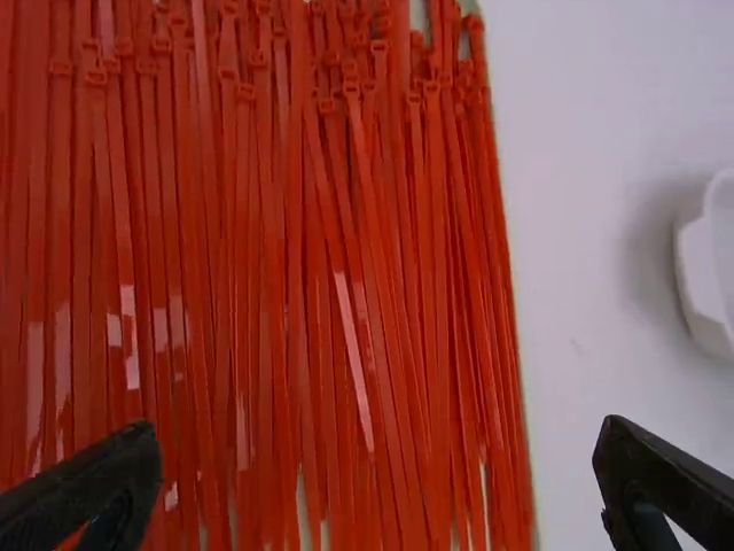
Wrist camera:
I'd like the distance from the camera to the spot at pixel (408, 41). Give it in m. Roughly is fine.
0.26

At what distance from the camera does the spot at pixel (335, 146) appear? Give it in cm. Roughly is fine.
23

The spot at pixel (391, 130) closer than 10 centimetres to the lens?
no

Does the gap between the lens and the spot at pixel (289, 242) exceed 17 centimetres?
yes

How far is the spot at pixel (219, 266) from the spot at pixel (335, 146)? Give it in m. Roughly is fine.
0.09

